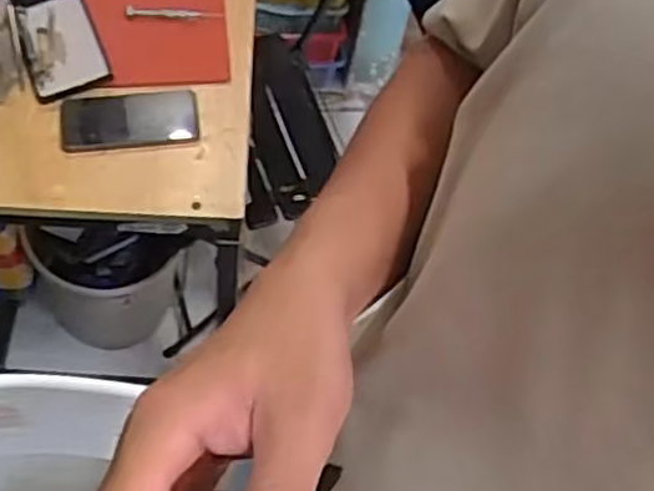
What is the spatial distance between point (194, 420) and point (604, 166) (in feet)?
0.523

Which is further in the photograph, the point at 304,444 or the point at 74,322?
the point at 74,322

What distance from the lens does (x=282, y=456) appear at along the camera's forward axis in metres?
0.267

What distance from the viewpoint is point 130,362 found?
1.516 meters

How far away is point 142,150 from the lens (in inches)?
36.74

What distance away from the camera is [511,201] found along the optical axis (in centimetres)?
30.2

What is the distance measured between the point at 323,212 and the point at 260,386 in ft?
0.339

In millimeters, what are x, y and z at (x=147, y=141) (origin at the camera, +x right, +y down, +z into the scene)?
(-214, -124, 940)

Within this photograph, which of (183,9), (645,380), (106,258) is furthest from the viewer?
(106,258)

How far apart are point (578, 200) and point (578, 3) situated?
0.074 metres

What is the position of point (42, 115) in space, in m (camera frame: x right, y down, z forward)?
(-0.342, -0.157, 0.935)

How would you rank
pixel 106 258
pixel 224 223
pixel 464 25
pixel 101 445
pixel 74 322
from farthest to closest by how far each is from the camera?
pixel 74 322 > pixel 106 258 > pixel 224 223 > pixel 101 445 > pixel 464 25

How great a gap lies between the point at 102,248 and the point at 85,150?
0.371 meters

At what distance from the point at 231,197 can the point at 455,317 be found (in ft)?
1.986

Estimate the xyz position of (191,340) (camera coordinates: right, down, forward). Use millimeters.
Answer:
(-259, 182, 1512)

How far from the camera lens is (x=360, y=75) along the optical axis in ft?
5.654

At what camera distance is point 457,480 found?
1.087ft

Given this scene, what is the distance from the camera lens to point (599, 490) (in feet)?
0.911

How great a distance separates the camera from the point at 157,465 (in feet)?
0.875

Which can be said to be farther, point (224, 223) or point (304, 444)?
point (224, 223)

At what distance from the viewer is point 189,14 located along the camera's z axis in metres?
1.028

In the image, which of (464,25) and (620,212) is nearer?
(620,212)

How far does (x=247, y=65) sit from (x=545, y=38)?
74.6 centimetres
